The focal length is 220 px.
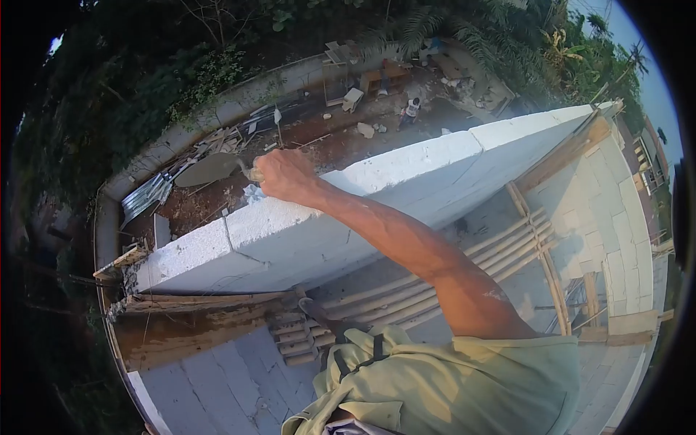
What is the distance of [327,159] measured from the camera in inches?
272.07

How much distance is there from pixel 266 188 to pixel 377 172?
209mm

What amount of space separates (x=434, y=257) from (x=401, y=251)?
1.99 inches

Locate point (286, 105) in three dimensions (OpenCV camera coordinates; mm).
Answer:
(-2237, -3989, 7120)

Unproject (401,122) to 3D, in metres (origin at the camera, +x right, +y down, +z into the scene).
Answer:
(2.044, -3.629, 7.977)

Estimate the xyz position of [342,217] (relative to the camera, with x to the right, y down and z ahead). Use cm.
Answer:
(-1.1, 0.2, 34.7)

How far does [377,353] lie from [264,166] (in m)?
0.496

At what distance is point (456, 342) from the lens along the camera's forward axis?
21.4 cm

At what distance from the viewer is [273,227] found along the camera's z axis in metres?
0.377

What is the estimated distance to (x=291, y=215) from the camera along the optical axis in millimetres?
385

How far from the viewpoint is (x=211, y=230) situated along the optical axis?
1.209 ft

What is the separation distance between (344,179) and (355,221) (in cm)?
10.6

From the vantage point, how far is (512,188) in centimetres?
178.1

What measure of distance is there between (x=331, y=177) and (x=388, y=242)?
0.544ft

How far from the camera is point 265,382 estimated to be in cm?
84.7

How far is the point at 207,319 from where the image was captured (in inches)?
26.61

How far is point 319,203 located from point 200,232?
0.250 meters

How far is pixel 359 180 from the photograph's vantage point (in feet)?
1.361
